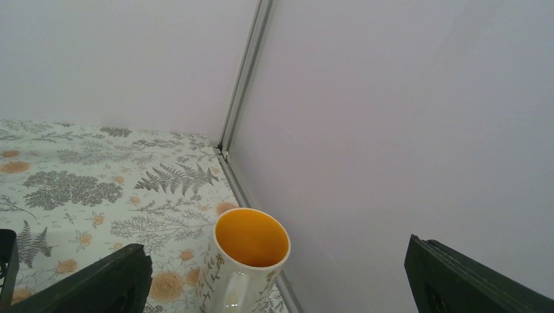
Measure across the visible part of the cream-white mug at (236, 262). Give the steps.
Actual size ~ 7.7 cm
Edges: (206, 254), (277, 275)
Size in the image = sqrt((277 - 206)**2 + (275 - 254)**2) = 74 px
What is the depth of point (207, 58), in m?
0.60
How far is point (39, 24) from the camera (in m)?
0.45
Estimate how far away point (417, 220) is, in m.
0.30
